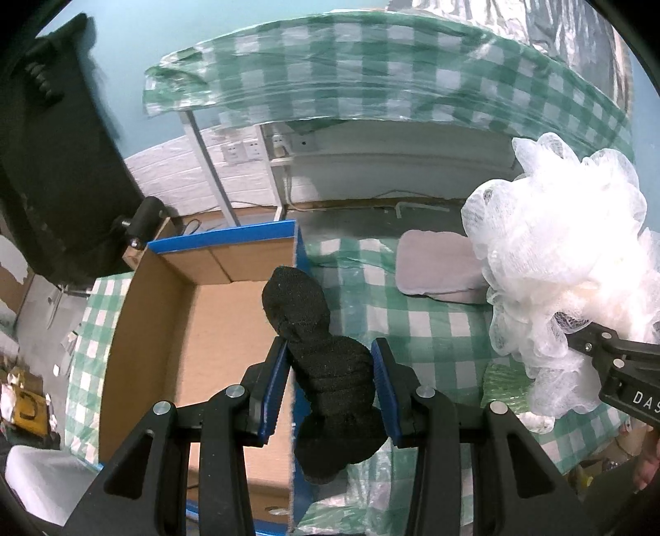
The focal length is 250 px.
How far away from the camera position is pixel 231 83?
0.26 m

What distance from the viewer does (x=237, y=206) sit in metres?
0.99

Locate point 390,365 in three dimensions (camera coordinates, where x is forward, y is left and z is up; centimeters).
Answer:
(9.2, -2.4, -3.4)

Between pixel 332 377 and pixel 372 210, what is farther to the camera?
pixel 372 210

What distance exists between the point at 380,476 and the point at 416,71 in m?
0.49

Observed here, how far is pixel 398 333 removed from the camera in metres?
0.30

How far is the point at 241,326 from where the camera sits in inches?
12.91

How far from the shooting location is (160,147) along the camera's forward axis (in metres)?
0.72

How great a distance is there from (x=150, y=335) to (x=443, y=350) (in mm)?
387

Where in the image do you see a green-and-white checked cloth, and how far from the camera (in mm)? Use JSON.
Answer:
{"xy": [412, 325], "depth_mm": 304}

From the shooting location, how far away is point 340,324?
30.8 centimetres

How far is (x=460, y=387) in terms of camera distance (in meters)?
0.26

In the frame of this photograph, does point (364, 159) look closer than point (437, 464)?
No

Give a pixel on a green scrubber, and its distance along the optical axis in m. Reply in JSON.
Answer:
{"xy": [503, 383], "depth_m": 0.239}

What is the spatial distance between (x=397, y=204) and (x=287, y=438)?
0.89 meters

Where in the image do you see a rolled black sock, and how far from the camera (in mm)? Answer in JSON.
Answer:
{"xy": [322, 363], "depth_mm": 106}

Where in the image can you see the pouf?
(569, 268)

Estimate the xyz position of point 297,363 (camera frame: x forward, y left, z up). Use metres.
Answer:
(0.108, 0.014, -0.039)

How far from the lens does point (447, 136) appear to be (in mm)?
667

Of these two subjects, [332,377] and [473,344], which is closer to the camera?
[332,377]

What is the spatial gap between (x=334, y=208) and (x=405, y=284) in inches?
28.09
